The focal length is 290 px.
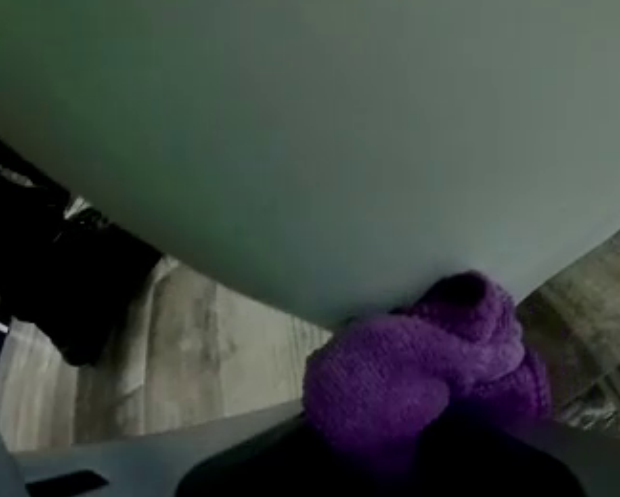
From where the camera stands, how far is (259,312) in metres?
0.205

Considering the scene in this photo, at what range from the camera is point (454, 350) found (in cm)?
7.6

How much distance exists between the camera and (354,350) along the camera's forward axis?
0.079 m

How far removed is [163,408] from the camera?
0.677ft

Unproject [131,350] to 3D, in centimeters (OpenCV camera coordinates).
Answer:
(-18.9, 10.2, 28.2)

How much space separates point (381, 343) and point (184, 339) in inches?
8.27

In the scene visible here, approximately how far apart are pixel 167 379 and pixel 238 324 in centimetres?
8.4

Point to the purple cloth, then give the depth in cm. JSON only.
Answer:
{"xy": [423, 373], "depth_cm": 7.6}

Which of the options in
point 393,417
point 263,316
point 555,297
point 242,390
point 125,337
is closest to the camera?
point 393,417

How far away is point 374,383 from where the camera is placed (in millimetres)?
75

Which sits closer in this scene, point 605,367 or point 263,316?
point 605,367

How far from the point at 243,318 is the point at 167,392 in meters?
0.091

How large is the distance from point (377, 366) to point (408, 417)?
1.9 cm

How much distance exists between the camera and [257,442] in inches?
2.54

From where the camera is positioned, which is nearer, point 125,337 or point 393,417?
point 393,417

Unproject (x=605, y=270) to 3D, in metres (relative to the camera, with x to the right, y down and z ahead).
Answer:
(0.138, 0.010, 0.092)

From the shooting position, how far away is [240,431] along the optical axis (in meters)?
0.070

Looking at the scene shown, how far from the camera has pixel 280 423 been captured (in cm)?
7.5

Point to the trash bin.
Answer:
(303, 12)
